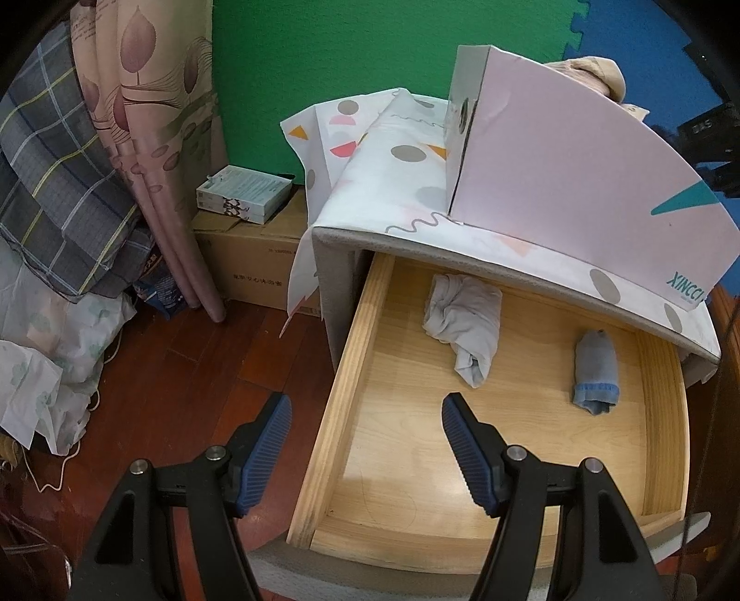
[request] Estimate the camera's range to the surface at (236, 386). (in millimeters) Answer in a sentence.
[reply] In this image, the depth of the surface at (236, 386) is roughly 569 mm.
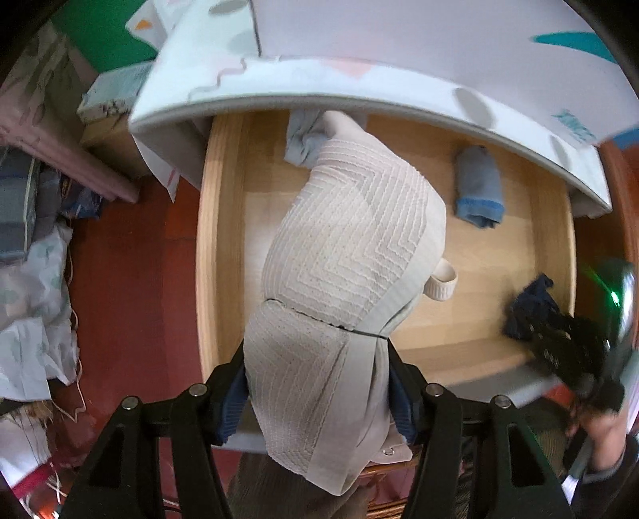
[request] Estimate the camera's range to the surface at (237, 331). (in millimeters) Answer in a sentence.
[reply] In this image, the depth of the surface at (237, 331) is roughly 205 mm.
